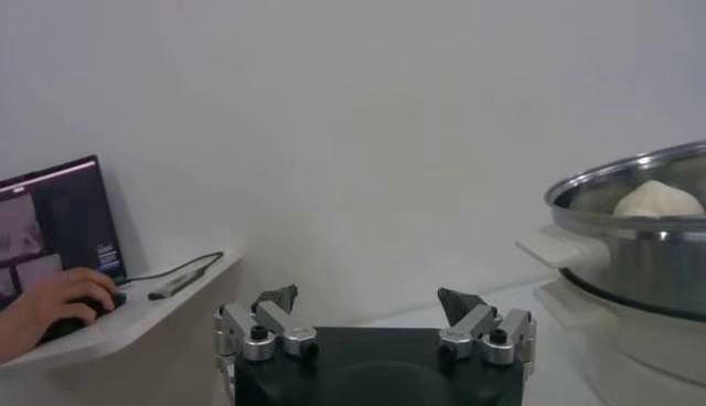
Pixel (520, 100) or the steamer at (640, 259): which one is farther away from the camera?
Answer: It's pixel (520, 100).
